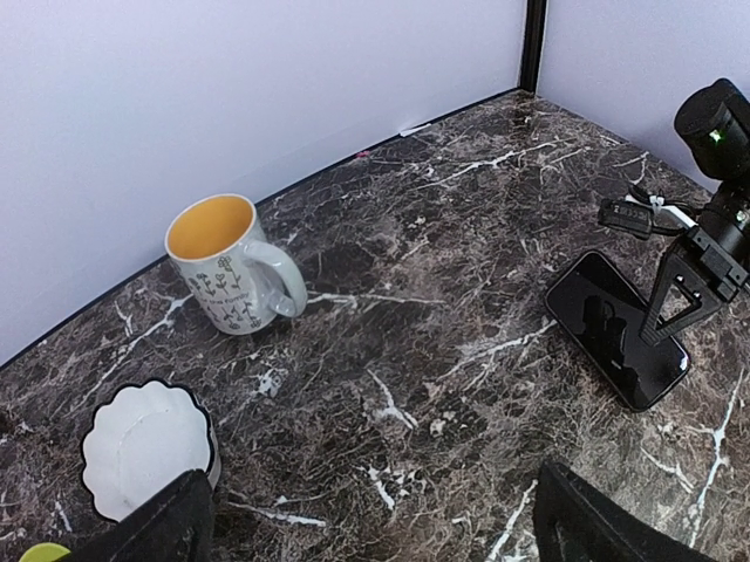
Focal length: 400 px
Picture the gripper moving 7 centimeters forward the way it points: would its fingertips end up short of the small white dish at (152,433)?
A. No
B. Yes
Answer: B
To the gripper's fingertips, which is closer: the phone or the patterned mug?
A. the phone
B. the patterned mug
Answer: B
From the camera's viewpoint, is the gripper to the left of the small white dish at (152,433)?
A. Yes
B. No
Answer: B
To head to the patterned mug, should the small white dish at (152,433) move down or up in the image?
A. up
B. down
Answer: A
